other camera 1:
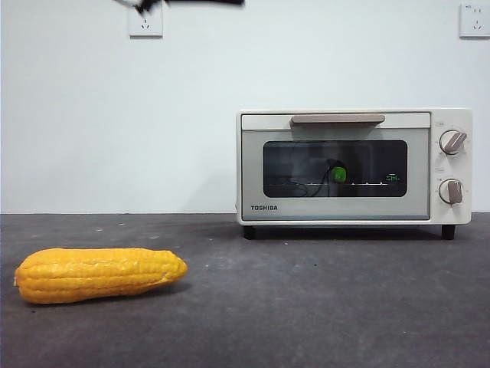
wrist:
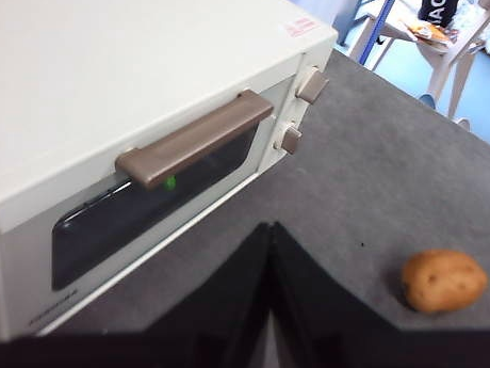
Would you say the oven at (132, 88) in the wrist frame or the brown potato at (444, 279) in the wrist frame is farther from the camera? the brown potato
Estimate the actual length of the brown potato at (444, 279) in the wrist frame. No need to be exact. ~3 inches
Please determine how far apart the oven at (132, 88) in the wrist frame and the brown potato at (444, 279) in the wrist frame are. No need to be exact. ~14 inches
